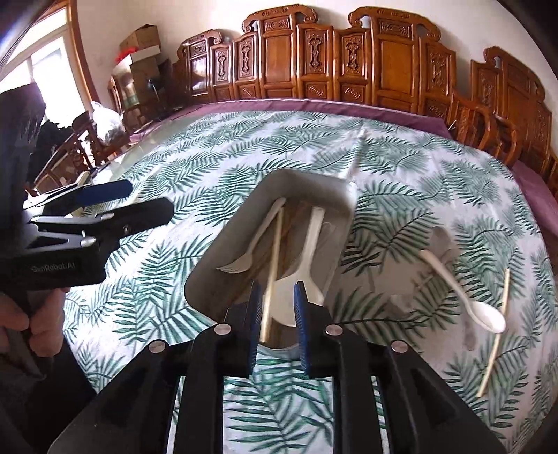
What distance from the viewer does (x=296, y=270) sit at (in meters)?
0.236

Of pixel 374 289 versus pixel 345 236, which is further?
pixel 345 236

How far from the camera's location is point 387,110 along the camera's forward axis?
855mm

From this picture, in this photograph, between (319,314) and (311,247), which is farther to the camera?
(311,247)

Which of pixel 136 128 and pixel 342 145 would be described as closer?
pixel 342 145

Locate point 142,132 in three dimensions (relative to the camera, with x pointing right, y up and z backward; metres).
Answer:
(-0.953, 0.726, -1.164)

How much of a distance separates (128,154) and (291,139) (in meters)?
0.637

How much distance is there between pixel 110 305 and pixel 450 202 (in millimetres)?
558

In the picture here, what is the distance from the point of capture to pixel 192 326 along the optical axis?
0.206 meters

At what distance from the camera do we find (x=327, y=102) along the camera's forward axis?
963mm

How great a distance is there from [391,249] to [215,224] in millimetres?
241

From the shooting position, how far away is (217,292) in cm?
22.2

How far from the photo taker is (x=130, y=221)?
9.7 centimetres

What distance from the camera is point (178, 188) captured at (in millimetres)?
387

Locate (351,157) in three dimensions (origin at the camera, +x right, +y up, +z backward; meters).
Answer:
(0.142, 0.150, -0.375)

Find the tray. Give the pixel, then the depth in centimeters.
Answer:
[344,206], 26.7 centimeters

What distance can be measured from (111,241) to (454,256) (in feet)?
1.123

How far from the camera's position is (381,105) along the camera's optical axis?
910mm
